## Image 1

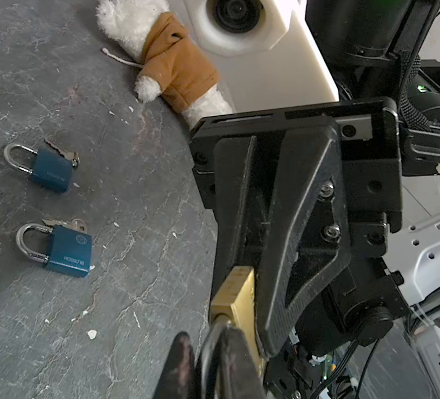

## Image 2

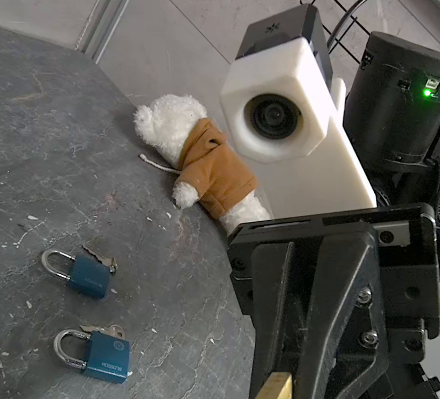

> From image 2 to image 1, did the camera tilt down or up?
Down
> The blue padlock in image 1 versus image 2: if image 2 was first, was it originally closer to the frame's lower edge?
Yes
